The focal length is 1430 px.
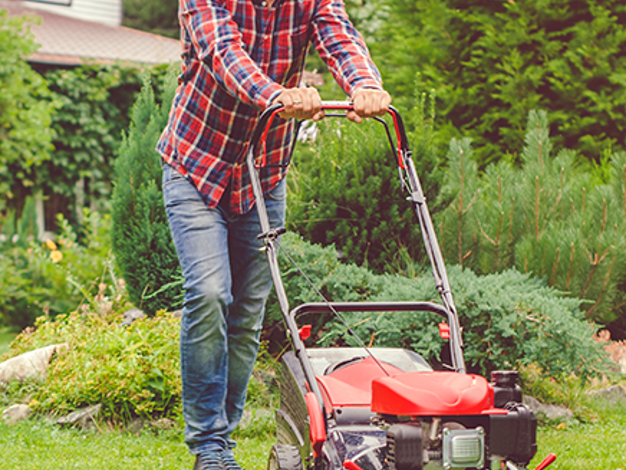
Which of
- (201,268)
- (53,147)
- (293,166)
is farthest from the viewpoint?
(53,147)

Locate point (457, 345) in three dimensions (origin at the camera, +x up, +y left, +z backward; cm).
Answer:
(-30, -39, -400)

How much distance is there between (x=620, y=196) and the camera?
750 centimetres

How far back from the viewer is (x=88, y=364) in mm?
6283

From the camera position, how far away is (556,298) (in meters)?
6.54

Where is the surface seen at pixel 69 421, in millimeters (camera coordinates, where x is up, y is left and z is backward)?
(-802, 1044, -6103)

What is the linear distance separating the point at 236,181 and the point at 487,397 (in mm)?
1346

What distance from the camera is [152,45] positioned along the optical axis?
1898 centimetres

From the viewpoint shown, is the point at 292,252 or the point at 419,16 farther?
the point at 419,16

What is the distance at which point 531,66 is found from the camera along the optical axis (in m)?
9.57

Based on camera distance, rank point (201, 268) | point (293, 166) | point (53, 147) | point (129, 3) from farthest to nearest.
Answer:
point (129, 3)
point (53, 147)
point (293, 166)
point (201, 268)

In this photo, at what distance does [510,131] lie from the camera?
31.3ft

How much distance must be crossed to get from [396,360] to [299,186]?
324 centimetres

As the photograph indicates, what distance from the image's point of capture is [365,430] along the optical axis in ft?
12.6

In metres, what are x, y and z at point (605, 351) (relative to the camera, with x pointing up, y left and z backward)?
(-0.53, -1.32, -6.63)

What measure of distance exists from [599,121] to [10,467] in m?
5.53

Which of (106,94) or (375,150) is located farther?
(106,94)

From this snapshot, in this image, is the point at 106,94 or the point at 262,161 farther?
the point at 106,94

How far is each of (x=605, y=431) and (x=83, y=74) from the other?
11068mm

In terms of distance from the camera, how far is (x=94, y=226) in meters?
11.2

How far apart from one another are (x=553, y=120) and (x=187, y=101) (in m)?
5.19

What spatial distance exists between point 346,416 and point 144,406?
2.44 m

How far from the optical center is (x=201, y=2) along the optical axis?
4.48 meters
